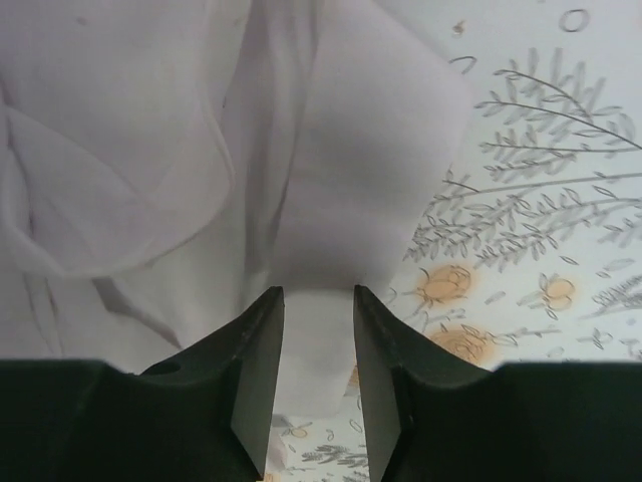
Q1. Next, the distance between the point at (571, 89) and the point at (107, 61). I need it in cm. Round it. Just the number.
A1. 14

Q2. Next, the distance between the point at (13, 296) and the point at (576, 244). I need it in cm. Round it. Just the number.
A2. 24

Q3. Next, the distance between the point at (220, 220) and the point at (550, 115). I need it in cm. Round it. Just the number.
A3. 12

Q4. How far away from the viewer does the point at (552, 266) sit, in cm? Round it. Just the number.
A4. 15

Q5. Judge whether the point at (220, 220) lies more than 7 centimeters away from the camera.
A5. yes

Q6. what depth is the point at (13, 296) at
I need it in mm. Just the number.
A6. 182

